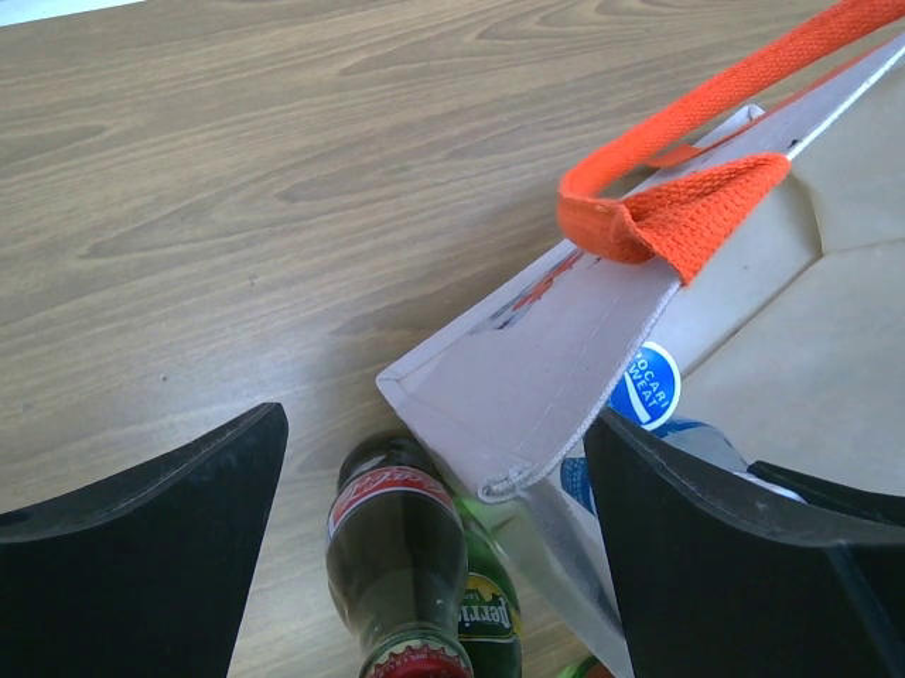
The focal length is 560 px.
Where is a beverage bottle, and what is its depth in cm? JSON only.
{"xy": [398, 565], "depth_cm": 17.7}
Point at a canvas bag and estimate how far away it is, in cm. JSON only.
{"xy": [781, 335], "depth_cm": 37.4}
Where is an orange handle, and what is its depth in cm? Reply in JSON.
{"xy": [627, 232], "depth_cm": 12.6}
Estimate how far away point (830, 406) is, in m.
0.315
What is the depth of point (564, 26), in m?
0.390
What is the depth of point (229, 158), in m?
0.349
